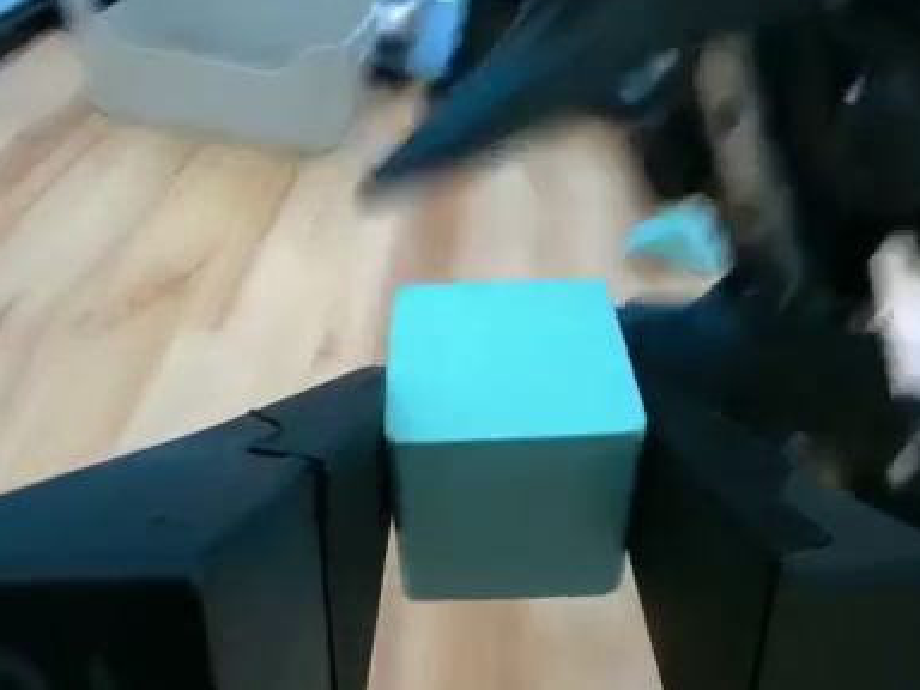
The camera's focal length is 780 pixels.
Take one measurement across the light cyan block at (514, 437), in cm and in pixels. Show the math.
True span ~ 4.5 cm
Endpoints: (511, 280), (519, 598)
Span in pixels = sqrt((519 - 511)**2 + (598 - 280)**2) = 318 px
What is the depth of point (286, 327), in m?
0.393
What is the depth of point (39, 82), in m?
0.558
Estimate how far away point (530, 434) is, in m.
0.094
